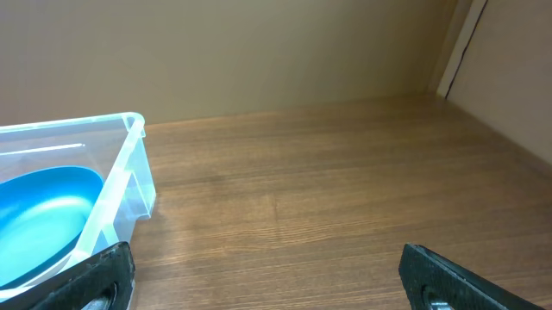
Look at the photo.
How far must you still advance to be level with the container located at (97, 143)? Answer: 31.2 cm
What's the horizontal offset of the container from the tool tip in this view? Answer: 26.7 cm left
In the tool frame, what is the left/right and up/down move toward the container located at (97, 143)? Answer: 26.7 cm left / 8.7 cm down
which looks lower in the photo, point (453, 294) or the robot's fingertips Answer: point (453, 294)
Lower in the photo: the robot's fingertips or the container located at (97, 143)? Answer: the robot's fingertips
